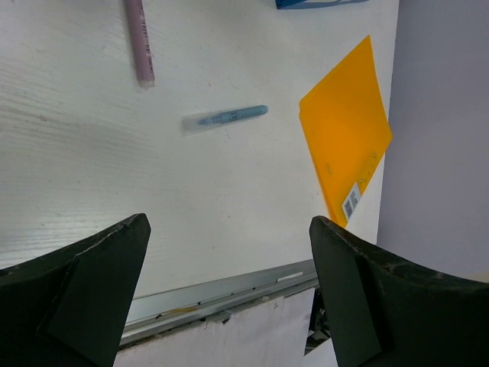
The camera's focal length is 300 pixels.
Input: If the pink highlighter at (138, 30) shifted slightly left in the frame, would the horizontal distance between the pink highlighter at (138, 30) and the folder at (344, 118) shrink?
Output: No
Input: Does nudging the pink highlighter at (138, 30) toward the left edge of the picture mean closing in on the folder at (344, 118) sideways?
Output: No
